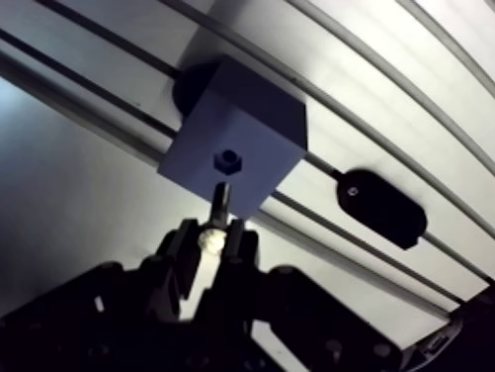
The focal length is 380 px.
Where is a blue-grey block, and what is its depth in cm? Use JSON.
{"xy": [245, 121], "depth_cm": 22.6}
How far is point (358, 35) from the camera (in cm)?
25.3
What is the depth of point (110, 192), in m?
0.340
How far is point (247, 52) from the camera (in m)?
0.269
